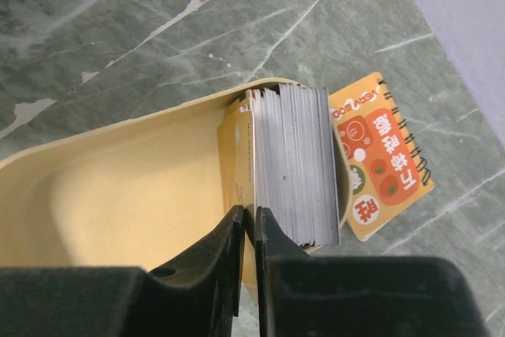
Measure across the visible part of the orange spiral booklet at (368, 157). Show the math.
True size ≈ 10.6 cm
Opposite edges: (335, 92), (398, 214)
Apparent size = √((398 - 335)² + (214 - 92)²) = 137 px
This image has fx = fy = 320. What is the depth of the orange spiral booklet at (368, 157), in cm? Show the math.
Distance from the camera = focal length · true size / apparent size = 320 · 10.6 / 137 = 24.8 cm
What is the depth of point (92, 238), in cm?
18.4
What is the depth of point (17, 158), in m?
0.158
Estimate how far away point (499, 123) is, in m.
0.292
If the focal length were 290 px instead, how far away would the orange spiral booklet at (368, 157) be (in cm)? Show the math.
Distance from the camera = focal length · true size / apparent size = 290 · 10.6 / 137 = 22.4 cm
